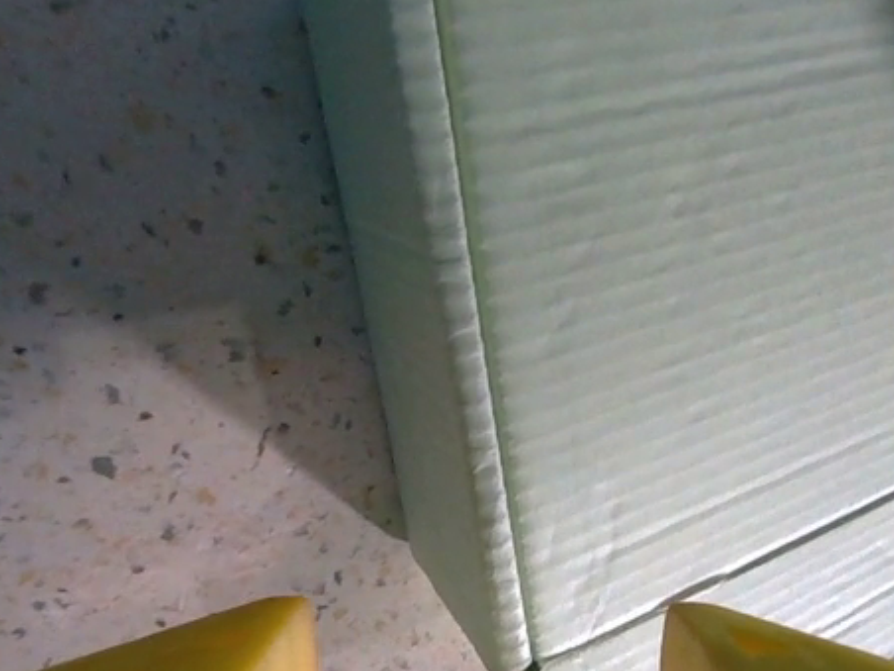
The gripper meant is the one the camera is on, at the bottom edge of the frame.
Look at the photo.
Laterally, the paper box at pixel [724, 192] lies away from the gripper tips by 33 mm right.
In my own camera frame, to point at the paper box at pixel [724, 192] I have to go up.
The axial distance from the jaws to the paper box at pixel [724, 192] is 39 mm.
